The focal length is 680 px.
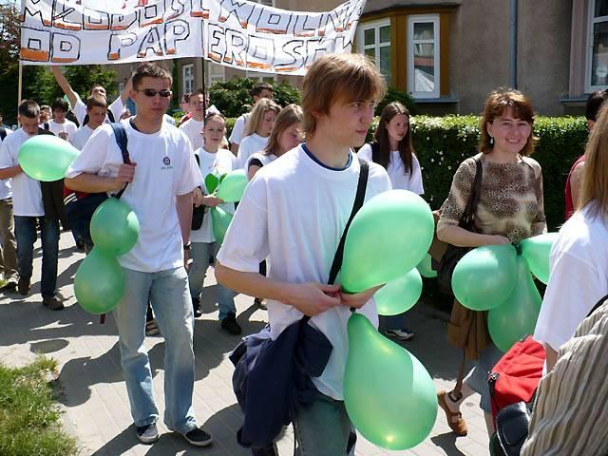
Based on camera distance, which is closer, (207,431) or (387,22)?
(207,431)

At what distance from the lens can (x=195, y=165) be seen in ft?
13.6

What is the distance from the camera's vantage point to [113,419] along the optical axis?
430cm

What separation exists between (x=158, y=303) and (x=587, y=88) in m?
11.0

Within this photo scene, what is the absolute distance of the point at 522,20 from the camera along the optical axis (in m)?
13.0

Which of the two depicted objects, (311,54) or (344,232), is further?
(311,54)

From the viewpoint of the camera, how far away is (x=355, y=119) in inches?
91.0

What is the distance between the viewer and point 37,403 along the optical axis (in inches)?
173

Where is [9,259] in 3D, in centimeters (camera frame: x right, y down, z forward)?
(-339, 37, 776)

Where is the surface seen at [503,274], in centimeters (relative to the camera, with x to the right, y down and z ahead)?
(93, 21, 315)

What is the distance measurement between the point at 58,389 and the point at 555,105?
1091 cm

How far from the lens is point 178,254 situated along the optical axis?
3.93m

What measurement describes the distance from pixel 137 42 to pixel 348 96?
16.5 ft

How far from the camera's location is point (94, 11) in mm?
6625

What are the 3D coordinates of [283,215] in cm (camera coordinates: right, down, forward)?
(-7, -4, 230)

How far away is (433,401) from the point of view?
2150mm

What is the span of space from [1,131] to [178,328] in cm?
528

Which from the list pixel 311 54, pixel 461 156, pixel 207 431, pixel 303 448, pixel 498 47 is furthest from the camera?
pixel 498 47

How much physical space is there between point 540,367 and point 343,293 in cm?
70

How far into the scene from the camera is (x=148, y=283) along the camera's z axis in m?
3.88

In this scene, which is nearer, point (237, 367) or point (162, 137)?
point (237, 367)

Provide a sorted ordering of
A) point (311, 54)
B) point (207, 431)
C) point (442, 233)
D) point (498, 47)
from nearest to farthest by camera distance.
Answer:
1. point (442, 233)
2. point (207, 431)
3. point (311, 54)
4. point (498, 47)

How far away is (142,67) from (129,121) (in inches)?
12.5
